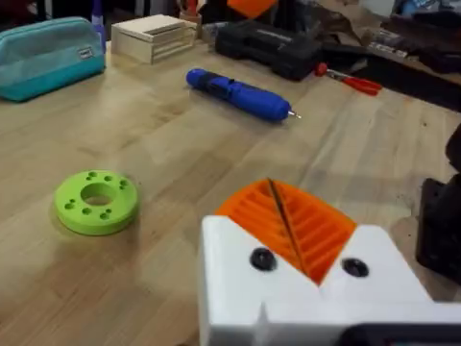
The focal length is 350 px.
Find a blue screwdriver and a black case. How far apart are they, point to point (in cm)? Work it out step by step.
Blue screwdriver: pixel (241, 94), depth ≈ 62.8 cm
Black case: pixel (275, 43), depth ≈ 80.8 cm
Offset in the image plane ≈ 19.2 cm
Depth offset = 80.8 - 62.8 = 18.0 cm
Distance = √(offset in the image plane² + depth offset²) = √(19.2² + 18.0²) = 26.3 cm
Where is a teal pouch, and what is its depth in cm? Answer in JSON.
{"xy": [38, 58], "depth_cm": 56.5}
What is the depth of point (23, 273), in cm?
31.6
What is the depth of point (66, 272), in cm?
32.4
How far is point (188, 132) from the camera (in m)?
0.558
